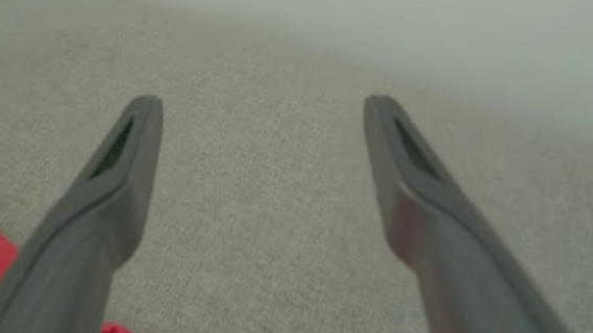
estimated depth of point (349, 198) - 34.3 cm
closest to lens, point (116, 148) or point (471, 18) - Point (116, 148)
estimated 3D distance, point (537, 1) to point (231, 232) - 40.7 cm
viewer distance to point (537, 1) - 51.8 cm
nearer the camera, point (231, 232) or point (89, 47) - Point (231, 232)
